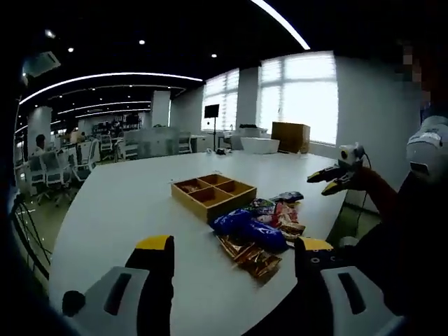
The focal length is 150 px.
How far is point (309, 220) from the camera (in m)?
0.36
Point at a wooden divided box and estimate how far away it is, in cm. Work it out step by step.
Location: (211, 196)
Endpoints: (182, 205), (254, 187)
Size in pixels = √((254 - 182)² + (205 - 187)²) = 74 px
True size ≈ 23.4 cm
Depth = focal length · true size / size in pixels = 150 · 23.4 / 74 = 47.4 cm
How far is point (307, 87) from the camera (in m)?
2.07
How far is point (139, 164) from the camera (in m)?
0.84
